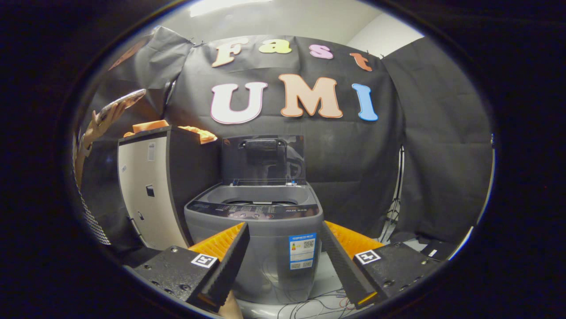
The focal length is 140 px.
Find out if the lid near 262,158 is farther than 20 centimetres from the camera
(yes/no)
yes

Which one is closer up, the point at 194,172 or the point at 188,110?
point at 194,172

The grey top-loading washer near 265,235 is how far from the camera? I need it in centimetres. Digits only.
25.0

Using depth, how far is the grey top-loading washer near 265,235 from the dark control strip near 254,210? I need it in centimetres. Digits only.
7.5

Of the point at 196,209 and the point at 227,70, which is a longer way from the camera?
point at 227,70

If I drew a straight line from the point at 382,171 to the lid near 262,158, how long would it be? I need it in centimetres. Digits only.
67.4

